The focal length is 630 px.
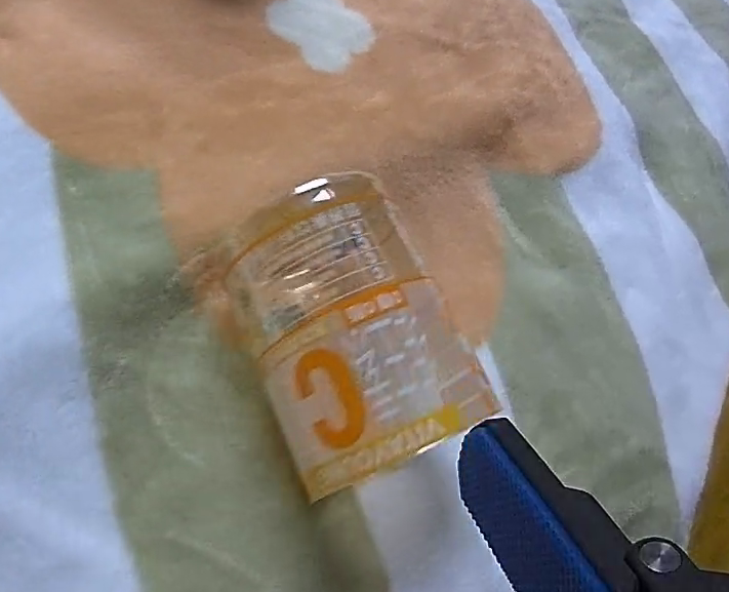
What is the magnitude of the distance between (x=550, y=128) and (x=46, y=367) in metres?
0.25

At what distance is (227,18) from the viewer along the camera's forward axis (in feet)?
0.80

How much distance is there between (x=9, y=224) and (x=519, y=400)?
0.20 m

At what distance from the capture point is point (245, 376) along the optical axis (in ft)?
0.67

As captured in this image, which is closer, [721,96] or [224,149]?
[224,149]

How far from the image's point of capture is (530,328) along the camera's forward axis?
0.26 metres

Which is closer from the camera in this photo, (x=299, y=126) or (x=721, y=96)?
(x=299, y=126)

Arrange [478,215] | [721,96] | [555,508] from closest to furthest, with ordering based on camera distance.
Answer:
1. [555,508]
2. [478,215]
3. [721,96]

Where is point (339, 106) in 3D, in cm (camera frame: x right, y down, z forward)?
(-0.8, -7.7, 25.2)

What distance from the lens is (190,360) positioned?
19.8 cm

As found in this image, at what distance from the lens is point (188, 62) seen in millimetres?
231

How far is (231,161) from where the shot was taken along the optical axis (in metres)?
0.23

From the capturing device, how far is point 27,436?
17.1 cm

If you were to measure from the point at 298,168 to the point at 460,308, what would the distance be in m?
0.08

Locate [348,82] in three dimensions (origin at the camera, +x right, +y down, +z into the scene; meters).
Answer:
(-0.004, -0.089, 0.258)

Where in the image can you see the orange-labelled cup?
[351,343]

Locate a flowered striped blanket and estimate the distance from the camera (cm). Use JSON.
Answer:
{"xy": [13, 248], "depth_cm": 18.7}

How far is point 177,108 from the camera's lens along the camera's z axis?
223 millimetres

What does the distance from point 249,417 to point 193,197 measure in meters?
0.08
